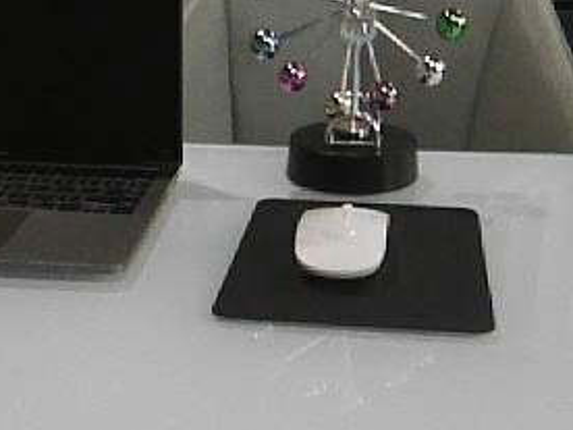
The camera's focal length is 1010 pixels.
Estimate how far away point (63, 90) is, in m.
0.807
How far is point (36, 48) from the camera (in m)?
0.799
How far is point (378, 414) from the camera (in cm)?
49.1
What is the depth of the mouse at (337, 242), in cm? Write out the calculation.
Real span ≈ 5.9 cm
Endpoints: (293, 242), (387, 242)
Apparent span = 387 - 293 = 94 px
Depth = focal length × real span / apparent span = 1010 × 5.9 / 94 = 63.4 cm
